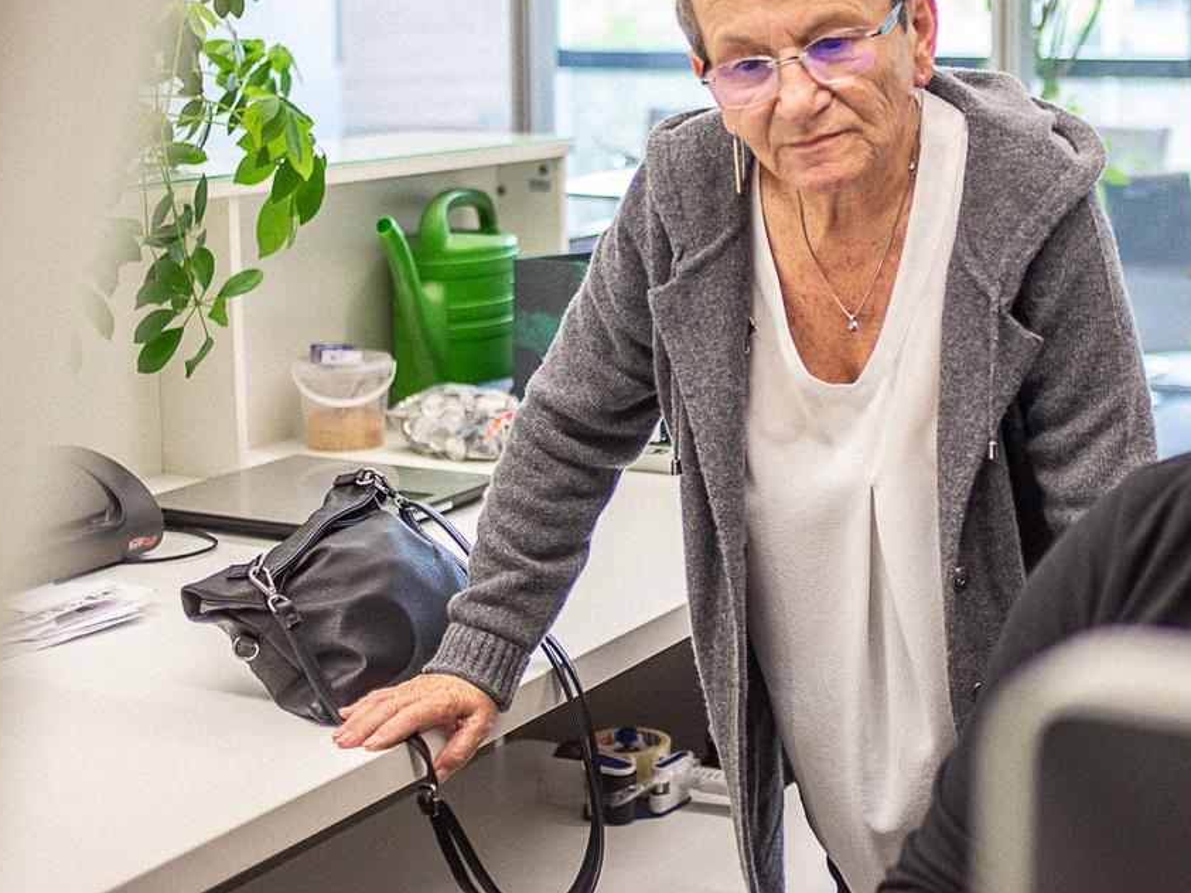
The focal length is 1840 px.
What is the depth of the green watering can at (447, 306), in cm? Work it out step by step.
Opposite edges: (453, 188), (453, 383)
Physical size: about 29.9 cm
Apparent size = 383 - 188 = 195 px
Distance = focal length * physical size / apparent size = 1840 * 29.9 / 195 = 282.1 cm
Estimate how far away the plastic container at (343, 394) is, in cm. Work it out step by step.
Opposite edges: (290, 373), (394, 373)
Physical size: about 14.5 cm
Apparent size = 394 - 290 = 104 px
Distance = focal length * physical size / apparent size = 1840 * 14.5 / 104 = 256.5 cm
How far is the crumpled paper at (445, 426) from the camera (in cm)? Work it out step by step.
Opposite edges: (389, 412), (508, 428)
Physical size: about 16.9 cm
Apparent size = sqrt((508 - 389)^2 + (428 - 412)^2) = 120 px
Distance = focal length * physical size / apparent size = 1840 * 16.9 / 120 = 259.1 cm
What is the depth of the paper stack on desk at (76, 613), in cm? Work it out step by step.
Opposite edges: (2, 634), (153, 593)
Physical size: about 16.0 cm
Apparent size = sqrt((153 - 2)^2 + (634 - 593)^2) = 156 px
Distance = focal length * physical size / apparent size = 1840 * 16.0 / 156 = 188.7 cm
